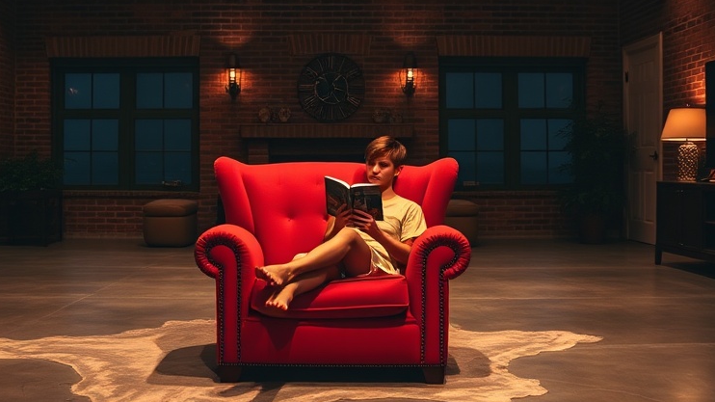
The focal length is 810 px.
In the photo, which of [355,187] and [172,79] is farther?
[172,79]

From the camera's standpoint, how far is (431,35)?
984cm

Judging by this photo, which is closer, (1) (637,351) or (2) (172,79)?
(1) (637,351)

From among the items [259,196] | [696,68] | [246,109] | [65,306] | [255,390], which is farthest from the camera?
[246,109]

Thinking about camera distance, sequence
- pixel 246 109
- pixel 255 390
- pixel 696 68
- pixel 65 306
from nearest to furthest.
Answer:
pixel 255 390 < pixel 65 306 < pixel 696 68 < pixel 246 109

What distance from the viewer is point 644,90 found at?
9.42 metres

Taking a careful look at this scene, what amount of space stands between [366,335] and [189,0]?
24.1ft

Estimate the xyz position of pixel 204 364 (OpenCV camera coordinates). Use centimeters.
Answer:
(-68, 73, 357)

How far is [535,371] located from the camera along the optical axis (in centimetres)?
350

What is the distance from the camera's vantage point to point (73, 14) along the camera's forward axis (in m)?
9.67

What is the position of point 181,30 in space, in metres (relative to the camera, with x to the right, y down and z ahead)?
(-2.14, -2.07, 9.65)

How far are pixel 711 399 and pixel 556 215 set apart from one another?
7140mm

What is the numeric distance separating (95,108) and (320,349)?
24.9ft

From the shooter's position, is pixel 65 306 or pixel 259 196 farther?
pixel 65 306

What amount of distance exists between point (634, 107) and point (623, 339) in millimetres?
6142

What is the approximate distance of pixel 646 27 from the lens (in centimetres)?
928

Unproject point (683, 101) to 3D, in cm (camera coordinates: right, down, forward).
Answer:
(334, -102, 843)

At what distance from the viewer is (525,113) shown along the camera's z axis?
33.5ft

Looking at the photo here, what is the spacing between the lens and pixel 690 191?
6808 millimetres

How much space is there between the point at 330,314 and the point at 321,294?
0.28 ft

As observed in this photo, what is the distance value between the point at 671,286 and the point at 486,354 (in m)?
2.79

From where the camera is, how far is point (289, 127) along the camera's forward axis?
939cm

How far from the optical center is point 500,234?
10.1 m
